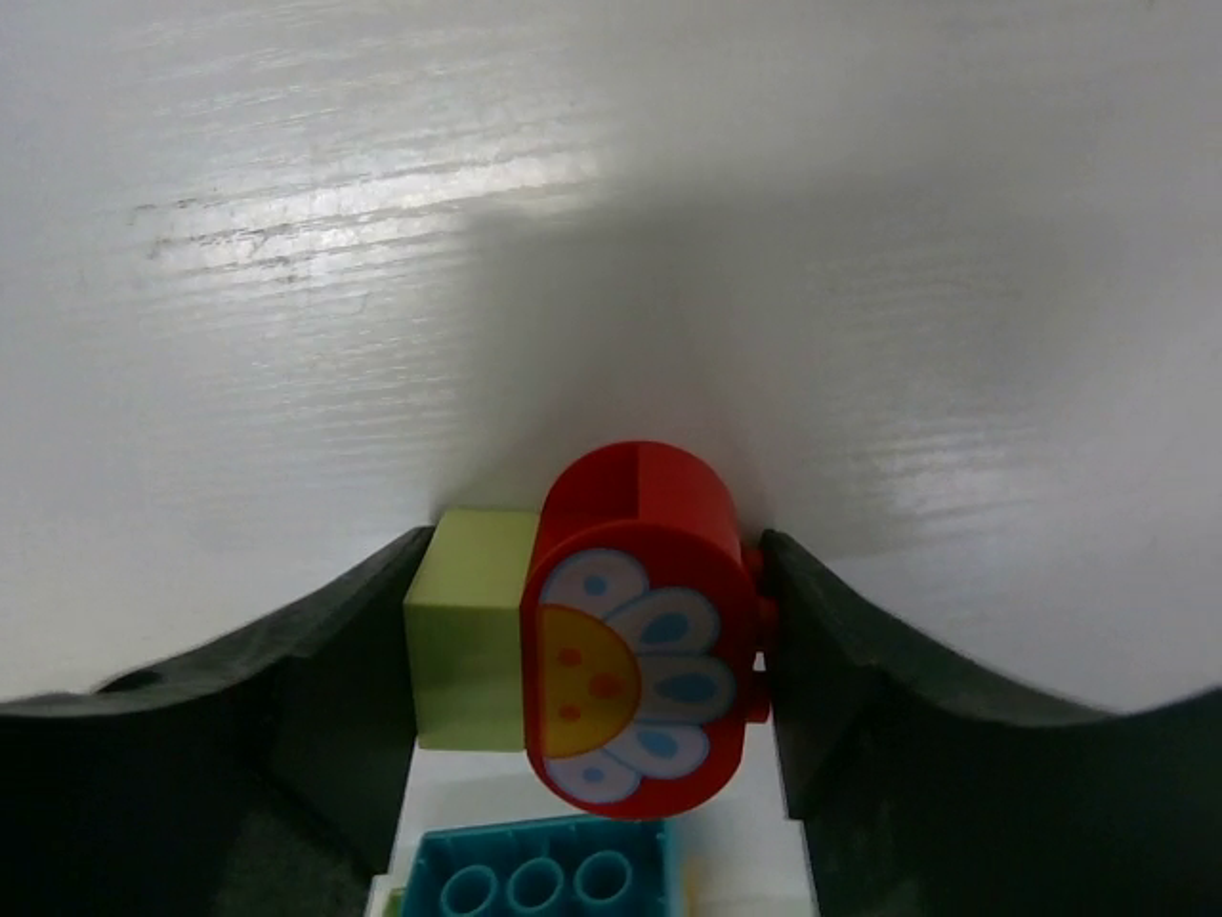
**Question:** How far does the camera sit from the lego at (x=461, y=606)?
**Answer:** 4.5 in

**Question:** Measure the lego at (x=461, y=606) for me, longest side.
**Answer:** 1.7 in

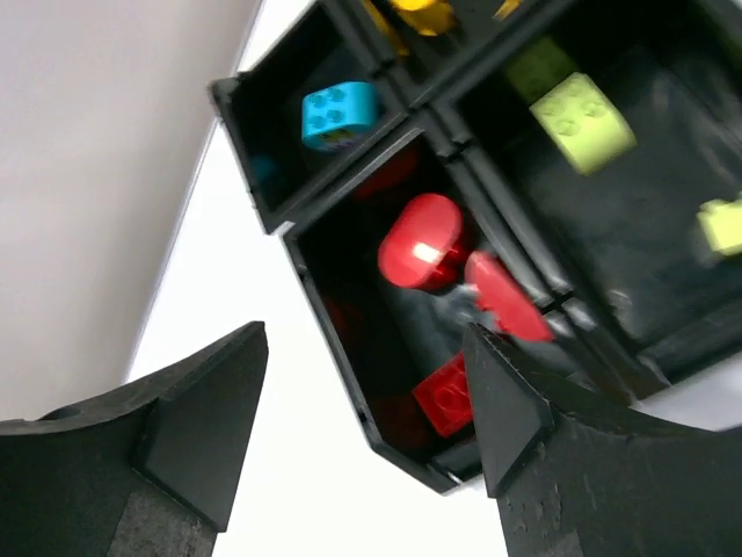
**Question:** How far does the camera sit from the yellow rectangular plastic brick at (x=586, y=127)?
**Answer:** 9.8 in

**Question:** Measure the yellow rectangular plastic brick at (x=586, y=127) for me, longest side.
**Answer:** 2.1 in

